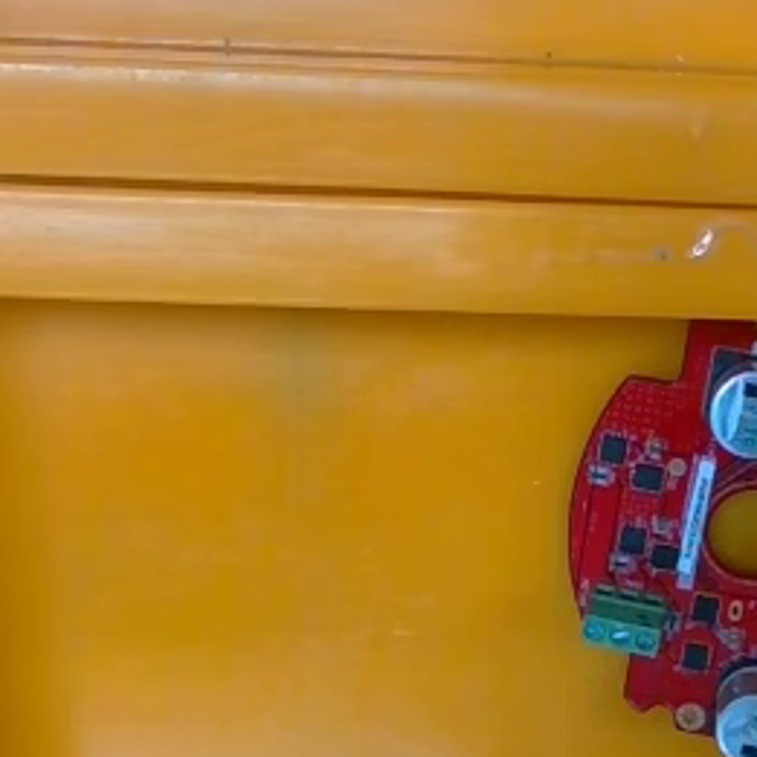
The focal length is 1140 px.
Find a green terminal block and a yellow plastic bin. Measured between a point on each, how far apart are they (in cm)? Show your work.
Green terminal block: pixel (610, 619), depth ≈ 22.5 cm
Yellow plastic bin: pixel (233, 419), depth ≈ 22.7 cm
Offset across the image ≈ 8.5 cm
Depth offset = 22.7 − 22.5 = 0.2 cm
Straight-line distance = √(offset across the image² + depth offset²) = √(8.5² + 0.2²) = 8.5 cm
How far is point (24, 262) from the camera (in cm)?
15.4
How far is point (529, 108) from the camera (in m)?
0.149
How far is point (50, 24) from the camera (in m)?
0.203
